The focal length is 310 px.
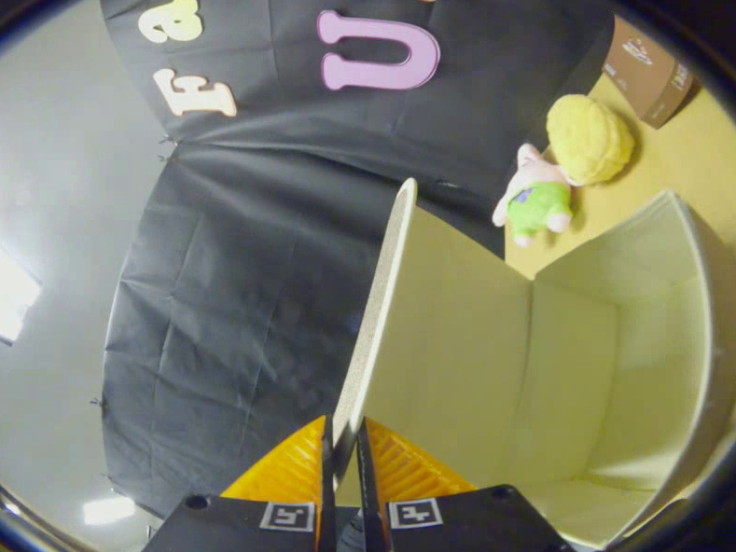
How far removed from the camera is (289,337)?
852mm

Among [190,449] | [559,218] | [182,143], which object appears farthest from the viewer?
[182,143]

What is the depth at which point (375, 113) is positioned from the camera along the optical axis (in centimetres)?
76.6

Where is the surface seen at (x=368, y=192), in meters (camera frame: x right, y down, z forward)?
(0.003, -0.306, 0.946)

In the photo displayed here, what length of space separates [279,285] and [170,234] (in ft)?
1.470

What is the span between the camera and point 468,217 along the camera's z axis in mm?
968

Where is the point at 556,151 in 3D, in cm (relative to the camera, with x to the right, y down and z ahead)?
(31.4, -24.2, 39.7)

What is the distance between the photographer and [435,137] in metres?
0.796

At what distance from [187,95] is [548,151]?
1064 millimetres

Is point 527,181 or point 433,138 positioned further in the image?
point 433,138

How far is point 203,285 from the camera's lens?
0.854m

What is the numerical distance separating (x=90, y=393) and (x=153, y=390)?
312 mm

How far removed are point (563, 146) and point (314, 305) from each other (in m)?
0.771

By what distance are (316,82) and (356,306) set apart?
0.763 meters

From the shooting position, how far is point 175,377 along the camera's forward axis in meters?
0.775

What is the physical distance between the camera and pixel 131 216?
0.851m

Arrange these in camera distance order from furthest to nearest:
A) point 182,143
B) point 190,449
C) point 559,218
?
1. point 182,143
2. point 190,449
3. point 559,218

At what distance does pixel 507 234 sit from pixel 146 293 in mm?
1129

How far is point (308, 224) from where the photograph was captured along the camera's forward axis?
0.941m

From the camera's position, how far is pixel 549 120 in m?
0.400

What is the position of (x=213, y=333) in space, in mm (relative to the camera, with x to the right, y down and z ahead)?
(-466, 193, 825)

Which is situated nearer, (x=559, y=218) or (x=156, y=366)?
(x=559, y=218)

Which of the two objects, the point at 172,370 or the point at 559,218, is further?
the point at 172,370
